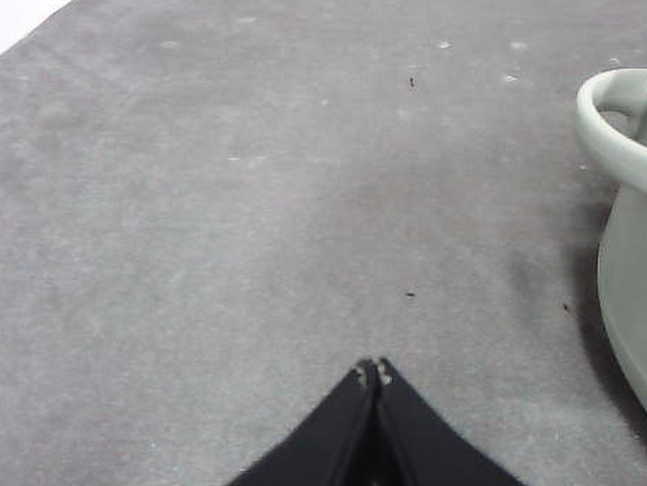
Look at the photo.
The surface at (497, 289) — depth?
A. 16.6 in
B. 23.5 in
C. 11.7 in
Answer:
C
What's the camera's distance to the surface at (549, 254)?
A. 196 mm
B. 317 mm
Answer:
B
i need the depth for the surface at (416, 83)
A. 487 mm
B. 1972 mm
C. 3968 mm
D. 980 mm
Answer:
A
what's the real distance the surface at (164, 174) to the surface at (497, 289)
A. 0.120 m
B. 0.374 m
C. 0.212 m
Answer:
C
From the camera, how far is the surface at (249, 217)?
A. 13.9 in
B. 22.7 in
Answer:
A
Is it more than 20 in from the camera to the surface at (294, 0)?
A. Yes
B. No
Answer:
A
